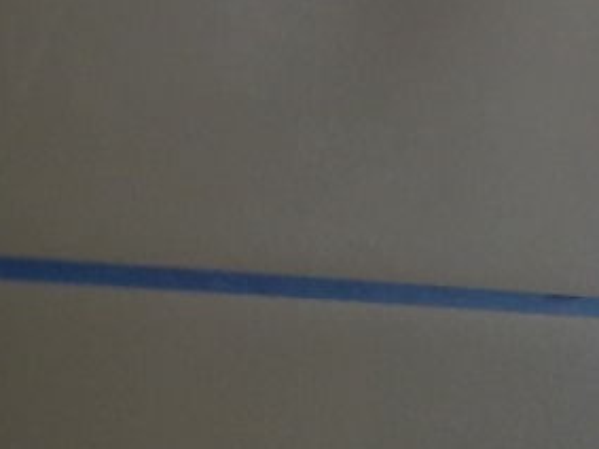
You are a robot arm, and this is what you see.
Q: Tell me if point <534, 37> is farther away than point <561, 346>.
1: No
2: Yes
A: 2
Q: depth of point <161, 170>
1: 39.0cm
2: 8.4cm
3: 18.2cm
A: 1
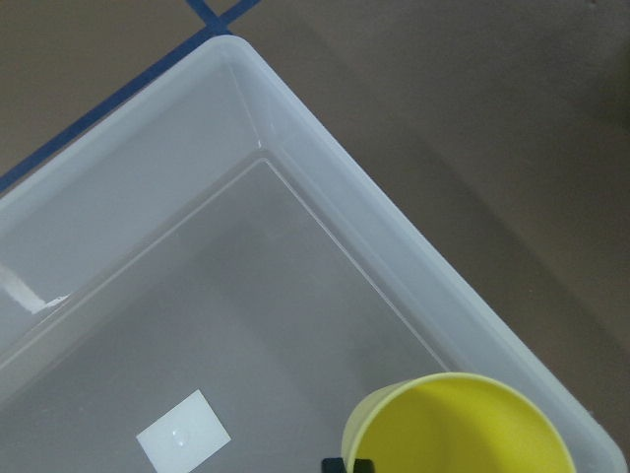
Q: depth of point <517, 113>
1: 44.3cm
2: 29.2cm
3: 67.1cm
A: 2
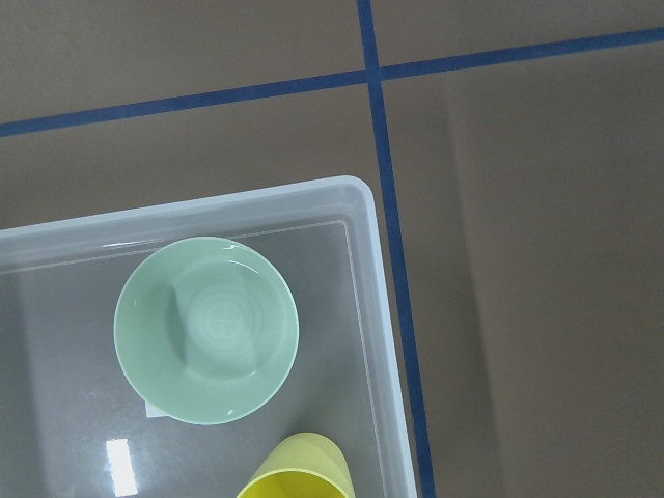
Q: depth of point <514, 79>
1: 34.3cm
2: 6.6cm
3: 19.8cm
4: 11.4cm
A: 1
